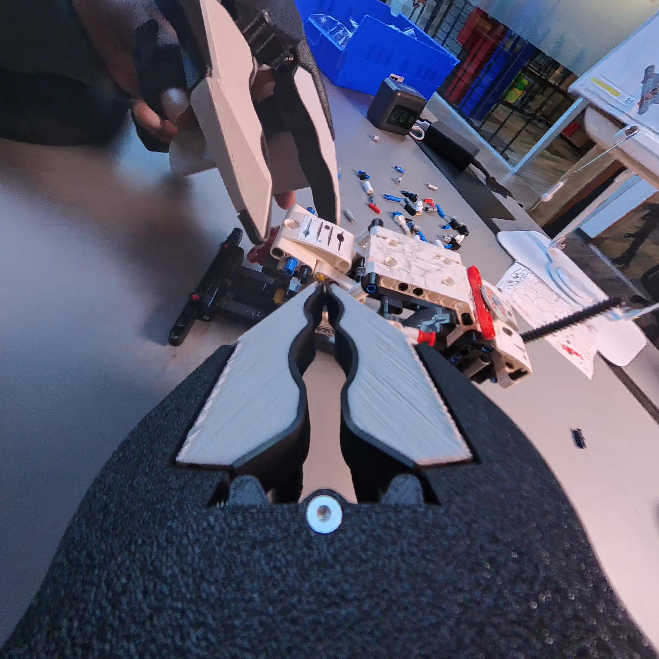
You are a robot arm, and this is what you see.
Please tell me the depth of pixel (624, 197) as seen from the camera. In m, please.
2.81
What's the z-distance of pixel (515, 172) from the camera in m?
3.52
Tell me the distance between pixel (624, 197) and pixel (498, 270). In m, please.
3.68
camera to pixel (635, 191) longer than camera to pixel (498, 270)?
Yes
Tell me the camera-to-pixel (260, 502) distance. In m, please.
0.06
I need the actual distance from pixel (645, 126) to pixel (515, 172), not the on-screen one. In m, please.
4.02
